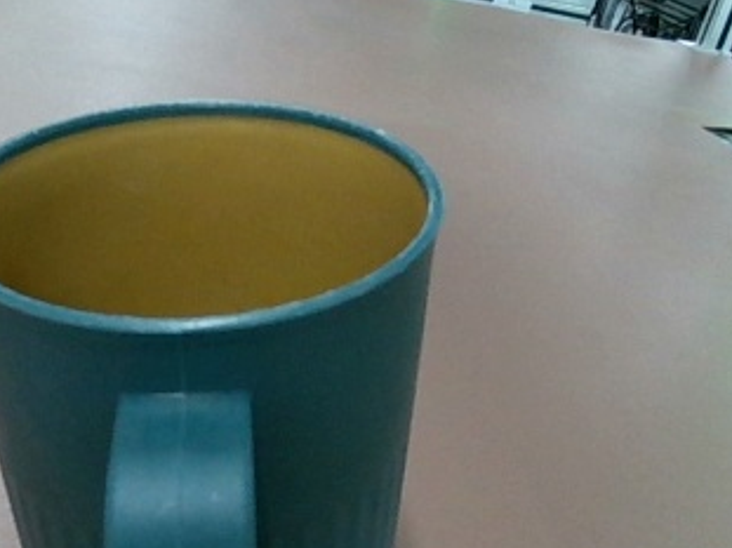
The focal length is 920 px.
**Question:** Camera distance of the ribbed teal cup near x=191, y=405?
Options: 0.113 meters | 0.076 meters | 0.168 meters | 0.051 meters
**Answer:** 0.113 meters

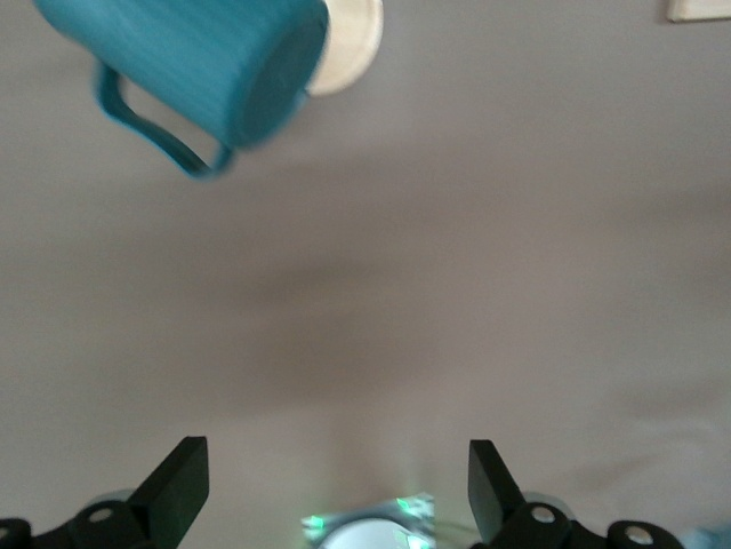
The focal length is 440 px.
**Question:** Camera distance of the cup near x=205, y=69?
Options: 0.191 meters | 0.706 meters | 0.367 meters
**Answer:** 0.191 meters

